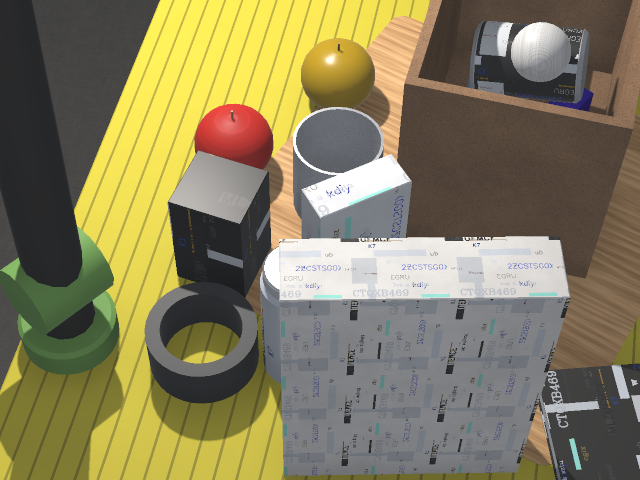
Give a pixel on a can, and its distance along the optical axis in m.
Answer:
[506, 77], 1.222 m

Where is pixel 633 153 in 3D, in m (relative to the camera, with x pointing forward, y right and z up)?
(1.326, 0.338, 0.093)

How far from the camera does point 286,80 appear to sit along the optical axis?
1387 mm

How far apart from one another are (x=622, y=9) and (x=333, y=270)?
59.8cm

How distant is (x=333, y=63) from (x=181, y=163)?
0.634 ft

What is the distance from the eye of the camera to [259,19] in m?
1.45

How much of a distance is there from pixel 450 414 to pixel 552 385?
0.529 feet

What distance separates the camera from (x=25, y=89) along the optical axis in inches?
34.13

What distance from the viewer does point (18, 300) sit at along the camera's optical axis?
1.09m

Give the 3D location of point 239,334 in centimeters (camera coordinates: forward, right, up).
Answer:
(117.2, -7.7, -9.0)

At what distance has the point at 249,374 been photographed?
1.14 meters

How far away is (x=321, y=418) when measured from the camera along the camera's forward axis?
3.312ft

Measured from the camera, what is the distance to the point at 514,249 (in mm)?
902

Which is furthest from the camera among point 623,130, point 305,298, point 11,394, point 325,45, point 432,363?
point 325,45

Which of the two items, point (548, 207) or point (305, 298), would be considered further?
point (548, 207)

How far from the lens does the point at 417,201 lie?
3.941 ft

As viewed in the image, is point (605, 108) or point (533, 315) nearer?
point (533, 315)

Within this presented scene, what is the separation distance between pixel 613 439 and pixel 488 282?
29.5cm
